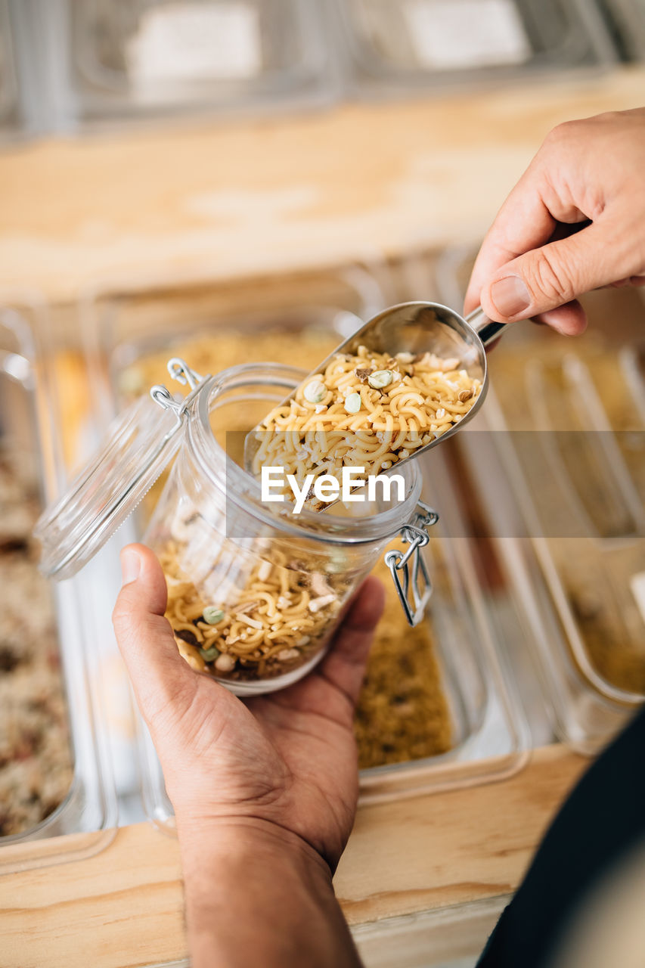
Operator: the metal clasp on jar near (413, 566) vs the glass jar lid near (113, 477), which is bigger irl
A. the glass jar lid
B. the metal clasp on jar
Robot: A
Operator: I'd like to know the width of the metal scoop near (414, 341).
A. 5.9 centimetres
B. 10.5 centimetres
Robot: A
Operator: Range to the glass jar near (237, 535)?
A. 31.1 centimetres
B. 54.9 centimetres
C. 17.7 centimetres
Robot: A
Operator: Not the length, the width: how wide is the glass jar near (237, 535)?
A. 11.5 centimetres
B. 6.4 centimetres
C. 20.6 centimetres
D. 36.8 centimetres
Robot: A
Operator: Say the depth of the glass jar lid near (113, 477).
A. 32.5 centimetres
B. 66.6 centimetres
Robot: A
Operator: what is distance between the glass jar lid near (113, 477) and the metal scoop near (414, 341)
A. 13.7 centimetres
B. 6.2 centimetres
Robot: A
